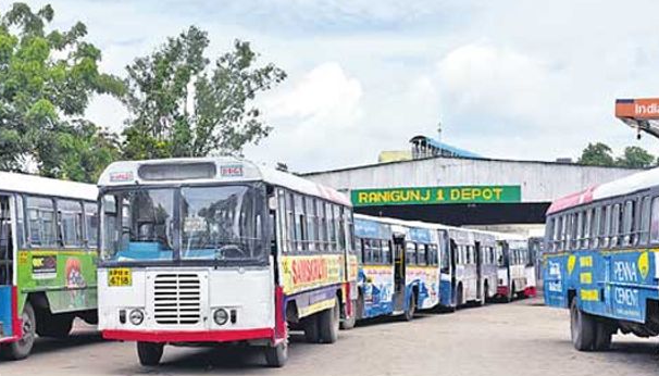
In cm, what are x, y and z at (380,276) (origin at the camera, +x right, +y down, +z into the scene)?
(128, 225, 2953)

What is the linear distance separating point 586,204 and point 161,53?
39.5 metres

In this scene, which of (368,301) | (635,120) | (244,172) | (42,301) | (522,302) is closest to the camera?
(244,172)

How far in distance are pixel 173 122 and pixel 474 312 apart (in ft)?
60.4

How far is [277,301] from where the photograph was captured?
51.5 feet

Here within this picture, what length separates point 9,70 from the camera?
3203cm

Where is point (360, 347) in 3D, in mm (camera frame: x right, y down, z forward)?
(566, 2910, 21203)

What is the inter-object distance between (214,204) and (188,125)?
3469 cm

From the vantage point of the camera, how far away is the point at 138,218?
51.5 feet

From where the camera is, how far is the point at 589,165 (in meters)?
49.7

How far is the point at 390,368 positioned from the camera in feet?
54.9

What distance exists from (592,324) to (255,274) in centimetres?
757

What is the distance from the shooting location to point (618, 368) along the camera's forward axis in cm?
1709

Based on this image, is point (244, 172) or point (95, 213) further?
point (95, 213)

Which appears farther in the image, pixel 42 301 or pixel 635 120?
pixel 635 120

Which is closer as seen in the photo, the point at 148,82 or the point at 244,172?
the point at 244,172

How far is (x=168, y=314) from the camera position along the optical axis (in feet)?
50.2

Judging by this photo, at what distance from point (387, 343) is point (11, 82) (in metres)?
15.0

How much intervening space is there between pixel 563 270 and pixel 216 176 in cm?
897

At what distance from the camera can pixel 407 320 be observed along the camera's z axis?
3190 centimetres

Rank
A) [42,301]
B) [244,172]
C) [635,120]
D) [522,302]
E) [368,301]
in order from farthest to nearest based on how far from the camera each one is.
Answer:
[522,302] → [635,120] → [368,301] → [42,301] → [244,172]

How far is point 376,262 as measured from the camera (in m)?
29.3

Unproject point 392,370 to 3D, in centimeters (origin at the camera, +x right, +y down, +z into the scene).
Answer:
(89, 260, 1657)
